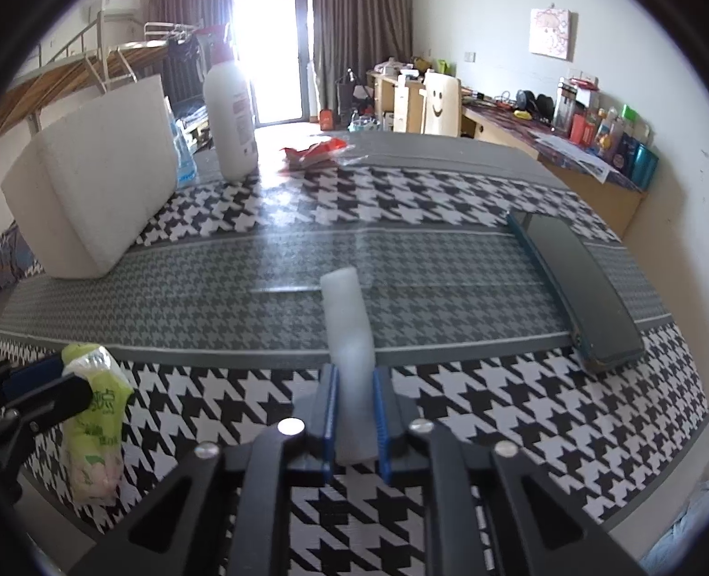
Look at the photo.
Operator: Locate any table with one point.
Robot: 559,429
Operator: Where in the image can you see a flat dark green case?
Robot: 577,288
Operator: Compare the depth of the spot at 350,189 and the spot at 467,321. Which is farther?
Robot: The spot at 350,189.
Operator: Find the white foam strip and give the pixel.
Robot: 350,338
